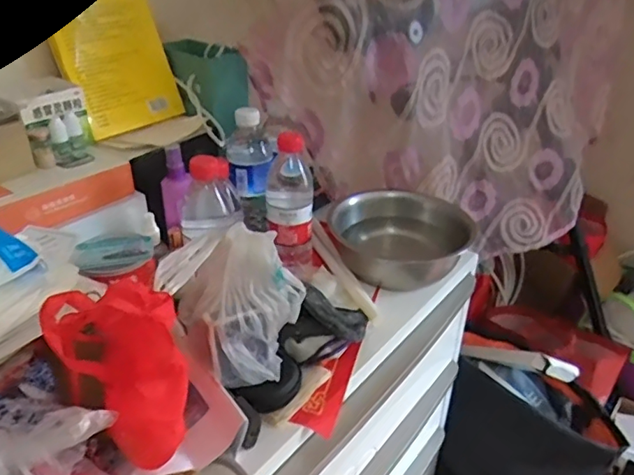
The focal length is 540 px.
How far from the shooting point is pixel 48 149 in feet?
2.010

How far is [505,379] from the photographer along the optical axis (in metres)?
1.127

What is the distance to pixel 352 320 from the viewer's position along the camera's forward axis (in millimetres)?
642

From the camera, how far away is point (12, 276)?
42.3cm

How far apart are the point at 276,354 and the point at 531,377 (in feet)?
2.447

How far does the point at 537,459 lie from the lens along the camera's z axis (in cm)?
102.5

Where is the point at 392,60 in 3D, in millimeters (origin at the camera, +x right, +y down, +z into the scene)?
(100, -236, 717)

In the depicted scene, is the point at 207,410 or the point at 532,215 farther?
the point at 532,215

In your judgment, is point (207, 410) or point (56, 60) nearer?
point (207, 410)

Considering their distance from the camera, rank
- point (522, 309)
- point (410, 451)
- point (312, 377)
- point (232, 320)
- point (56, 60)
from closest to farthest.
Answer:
point (232, 320) → point (312, 377) → point (56, 60) → point (410, 451) → point (522, 309)

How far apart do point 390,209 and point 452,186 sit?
142mm

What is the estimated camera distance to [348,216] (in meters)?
0.793

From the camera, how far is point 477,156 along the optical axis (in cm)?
92.9

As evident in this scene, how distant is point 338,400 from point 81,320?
0.977ft

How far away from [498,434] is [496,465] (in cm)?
5.9

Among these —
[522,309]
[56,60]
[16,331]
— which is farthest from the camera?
[522,309]

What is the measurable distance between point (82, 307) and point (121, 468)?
0.159m

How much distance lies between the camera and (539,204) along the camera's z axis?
40.77 inches

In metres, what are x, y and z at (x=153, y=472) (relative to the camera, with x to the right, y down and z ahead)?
(-0.136, 0.196, 0.450)

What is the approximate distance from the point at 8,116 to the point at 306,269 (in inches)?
15.37

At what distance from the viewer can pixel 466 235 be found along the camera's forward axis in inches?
32.49

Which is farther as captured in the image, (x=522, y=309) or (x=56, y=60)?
(x=522, y=309)

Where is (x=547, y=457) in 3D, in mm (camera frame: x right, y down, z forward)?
(437, 417, 1020)
